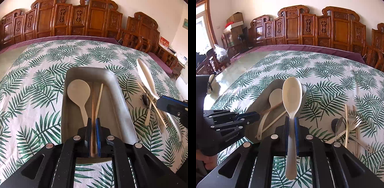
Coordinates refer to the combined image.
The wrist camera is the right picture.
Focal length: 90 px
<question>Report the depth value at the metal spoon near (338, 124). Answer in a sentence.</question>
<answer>Along the camera's viewing axis, the metal spoon near (338, 124) is 19.7 cm out.</answer>
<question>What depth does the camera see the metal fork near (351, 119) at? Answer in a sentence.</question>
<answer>The depth of the metal fork near (351, 119) is 19.3 cm.</answer>
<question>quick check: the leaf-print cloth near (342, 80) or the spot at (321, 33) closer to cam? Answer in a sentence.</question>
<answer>Of the spot at (321, 33) and the leaf-print cloth near (342, 80), the one nearer the lens is the leaf-print cloth near (342, 80).</answer>
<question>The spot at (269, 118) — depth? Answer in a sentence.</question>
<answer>The spot at (269, 118) lies at roughly 25.2 cm from the camera.</answer>
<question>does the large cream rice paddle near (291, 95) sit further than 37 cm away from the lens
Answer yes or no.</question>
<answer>No.</answer>
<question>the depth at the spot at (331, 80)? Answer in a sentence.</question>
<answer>The spot at (331, 80) is at a depth of 34.2 cm.</answer>
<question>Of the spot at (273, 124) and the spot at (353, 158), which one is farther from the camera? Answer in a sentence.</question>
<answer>From the camera's viewpoint, the farther of the spot at (353, 158) and the spot at (273, 124) is the spot at (273, 124).</answer>
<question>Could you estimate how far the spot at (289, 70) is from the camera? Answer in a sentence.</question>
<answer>Relative to the camera, the spot at (289, 70) sits at a depth of 43.0 cm.</answer>
